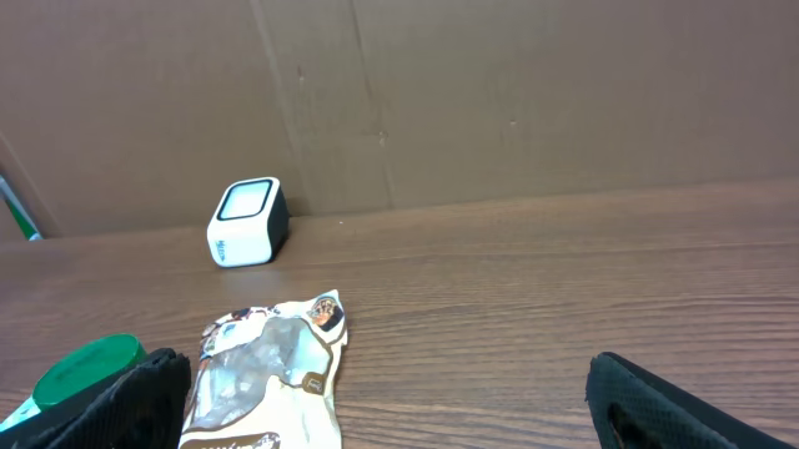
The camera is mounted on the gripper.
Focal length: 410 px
### Turning the photo upside down by flipping it top to bottom, on which side would the green-lidded jar appear, left or right?
A: right
B: left
B: left

### Is the gripper's horizontal pixel coordinate larger or smaller than the green-lidded jar's, when x is measured from the right edge of the camera image?
A: smaller
B: larger
A: smaller

### What sign is the snack bag seen at (270, 356)'s horizontal offset from centre if rightward counts as positive, negative or positive?
A: positive
B: negative
B: negative

